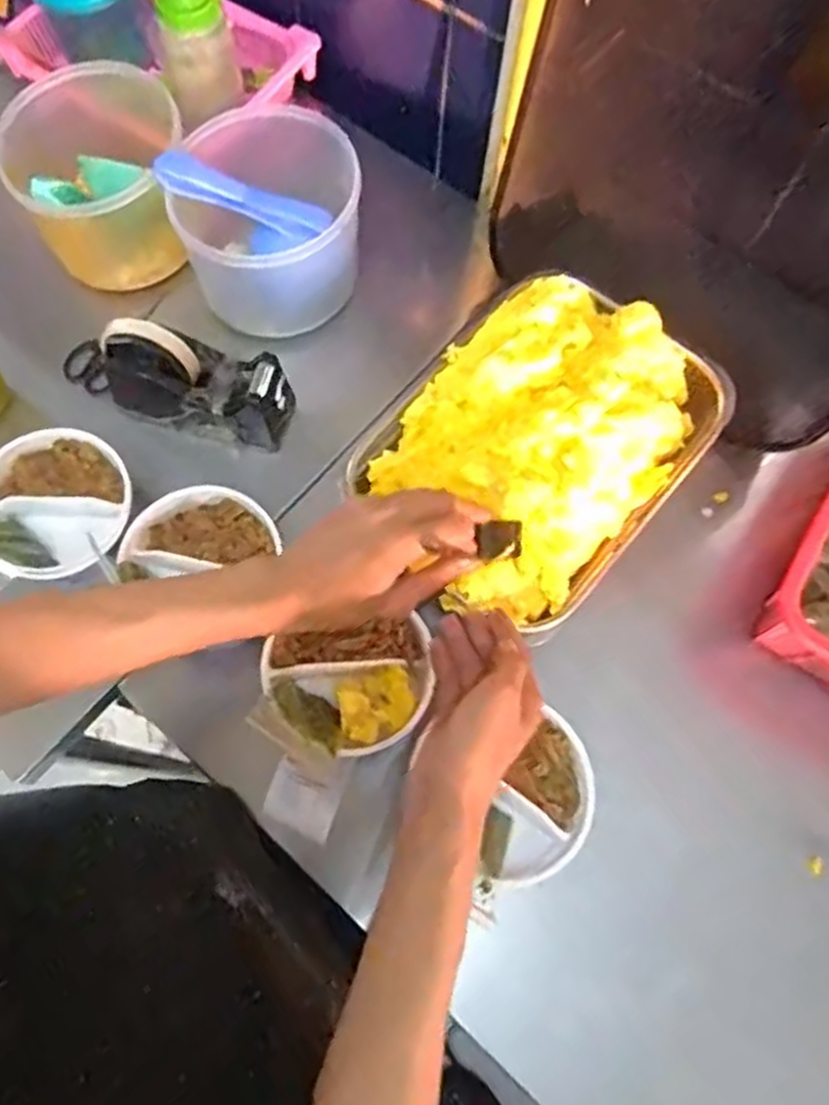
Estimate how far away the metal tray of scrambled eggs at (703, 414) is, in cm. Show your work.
Edge pixels: (731, 382), (524, 635)
Actual size: about 26.1 cm
Apparent size = sqrt((731 - 524)^2 + (635 - 382)^2) = 327 px
Focal length: about 780 px
Depth = focal length * actual size / apparent size = 780 * 26.1 / 327 = 62.3 cm
